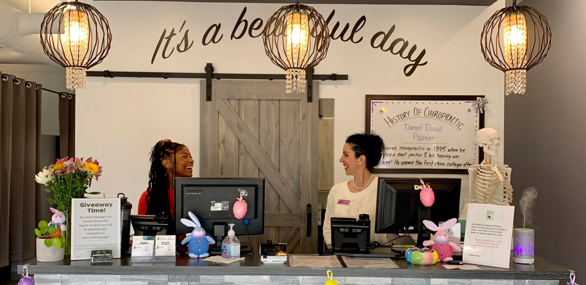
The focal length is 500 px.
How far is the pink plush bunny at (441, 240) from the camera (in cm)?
278.3
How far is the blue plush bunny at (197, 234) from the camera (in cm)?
281.4
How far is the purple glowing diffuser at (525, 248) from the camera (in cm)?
270.9
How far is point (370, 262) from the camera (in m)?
2.717
